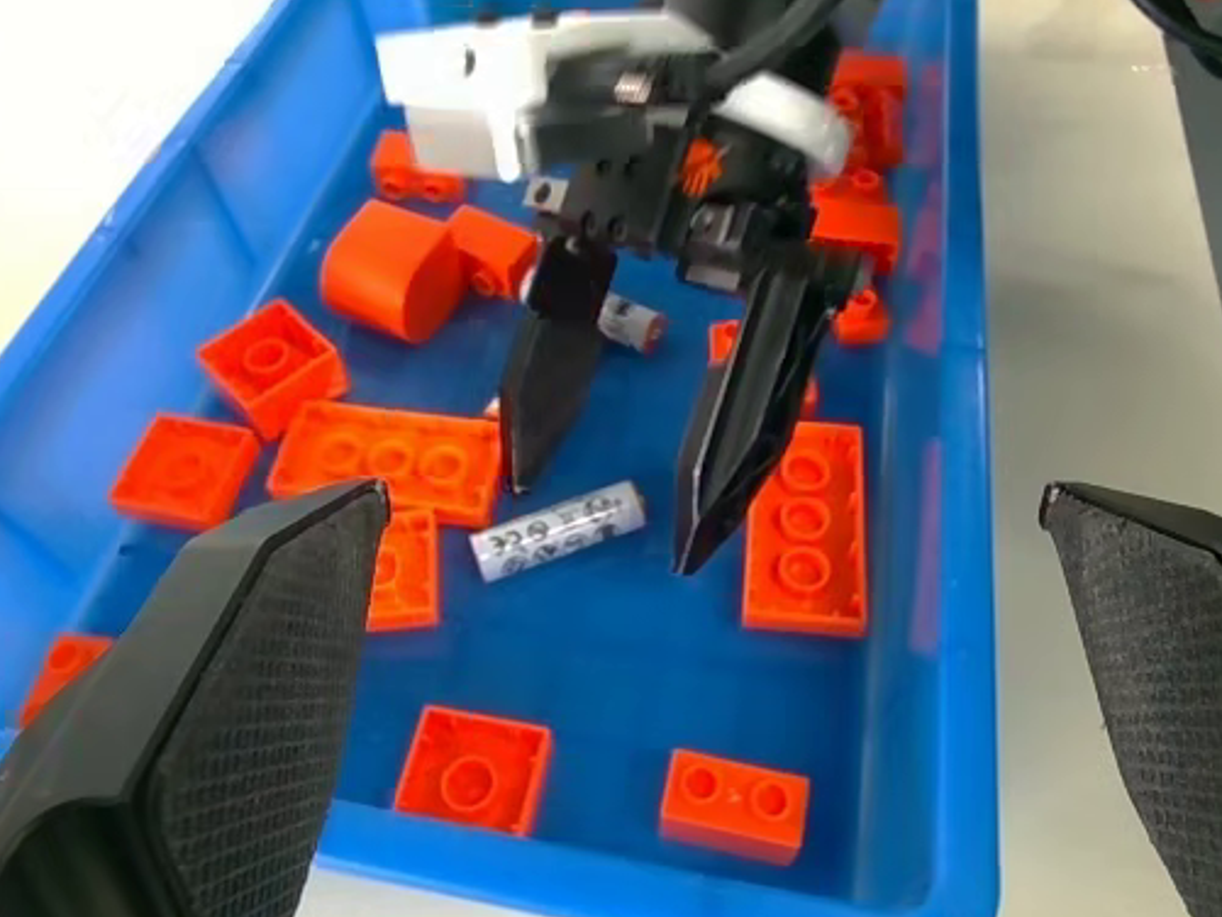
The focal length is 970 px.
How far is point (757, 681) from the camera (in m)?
0.234
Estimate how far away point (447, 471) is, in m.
0.259
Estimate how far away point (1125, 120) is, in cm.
36.8
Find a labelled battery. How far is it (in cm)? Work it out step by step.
Pixel: (523, 545)
Endpoints: (476, 560), (642, 502)
Span in the image = √((642 − 476)² + (560 − 502)²) = 176 px
Physical span ≈ 4.5 cm
Depth = focal length × physical span / span in the image = 970 × 4.5 / 176 = 24.8 cm
